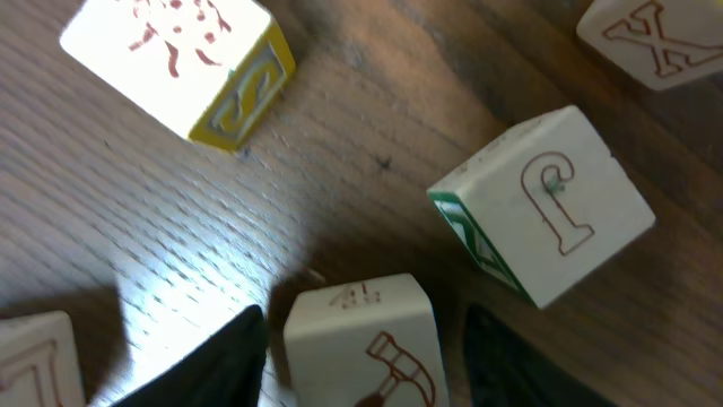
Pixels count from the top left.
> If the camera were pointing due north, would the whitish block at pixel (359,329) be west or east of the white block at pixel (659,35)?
west
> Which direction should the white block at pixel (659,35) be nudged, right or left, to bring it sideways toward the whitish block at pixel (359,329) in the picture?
left
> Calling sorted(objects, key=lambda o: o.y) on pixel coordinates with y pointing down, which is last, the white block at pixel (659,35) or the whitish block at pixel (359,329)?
the whitish block
